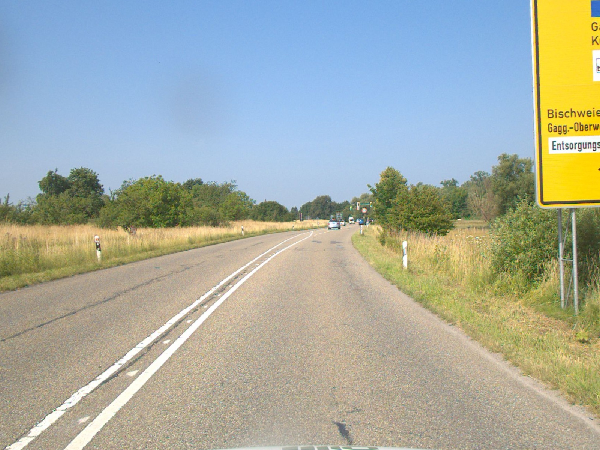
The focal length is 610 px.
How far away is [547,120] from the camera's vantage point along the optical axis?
9964 millimetres

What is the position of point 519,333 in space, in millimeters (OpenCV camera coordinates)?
(2978, 1411, 8248)

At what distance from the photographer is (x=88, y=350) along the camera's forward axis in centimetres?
742

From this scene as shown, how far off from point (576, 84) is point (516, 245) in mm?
4514

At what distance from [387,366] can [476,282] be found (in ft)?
29.3

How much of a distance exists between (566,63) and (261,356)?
22.6ft

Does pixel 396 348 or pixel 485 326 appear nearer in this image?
pixel 396 348

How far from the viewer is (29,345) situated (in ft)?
25.1

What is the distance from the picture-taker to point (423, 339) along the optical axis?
834 centimetres

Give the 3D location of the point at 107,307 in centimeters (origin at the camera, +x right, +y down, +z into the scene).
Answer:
(-342, 141, 1077)

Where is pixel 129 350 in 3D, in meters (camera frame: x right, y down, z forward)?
(-2.06, 1.45, 7.34)

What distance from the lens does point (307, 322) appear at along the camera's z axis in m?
9.49

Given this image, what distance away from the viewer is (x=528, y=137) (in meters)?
9.98

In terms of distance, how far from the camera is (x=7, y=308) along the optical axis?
416 inches

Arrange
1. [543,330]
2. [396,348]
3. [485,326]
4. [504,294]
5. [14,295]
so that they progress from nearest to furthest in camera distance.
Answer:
[396,348] → [485,326] → [543,330] → [14,295] → [504,294]

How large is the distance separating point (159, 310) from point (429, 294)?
5286mm

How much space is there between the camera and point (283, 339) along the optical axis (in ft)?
26.7

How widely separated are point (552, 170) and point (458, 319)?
2.83 m

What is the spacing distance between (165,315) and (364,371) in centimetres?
451

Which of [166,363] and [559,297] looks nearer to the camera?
[166,363]

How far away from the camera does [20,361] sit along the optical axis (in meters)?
6.72

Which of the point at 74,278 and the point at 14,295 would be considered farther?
the point at 74,278

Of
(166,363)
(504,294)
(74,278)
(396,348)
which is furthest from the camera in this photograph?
(74,278)
